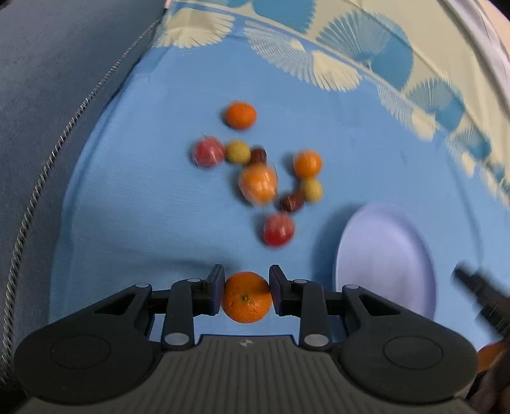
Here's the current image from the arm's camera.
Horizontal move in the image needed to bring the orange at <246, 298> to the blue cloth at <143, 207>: left.
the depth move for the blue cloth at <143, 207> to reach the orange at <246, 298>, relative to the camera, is closer
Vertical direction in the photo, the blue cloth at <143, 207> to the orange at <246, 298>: down.
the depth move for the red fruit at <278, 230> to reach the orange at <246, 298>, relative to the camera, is closer
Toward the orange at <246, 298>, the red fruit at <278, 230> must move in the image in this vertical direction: down.
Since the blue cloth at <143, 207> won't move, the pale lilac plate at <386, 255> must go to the left in the image to meet it.
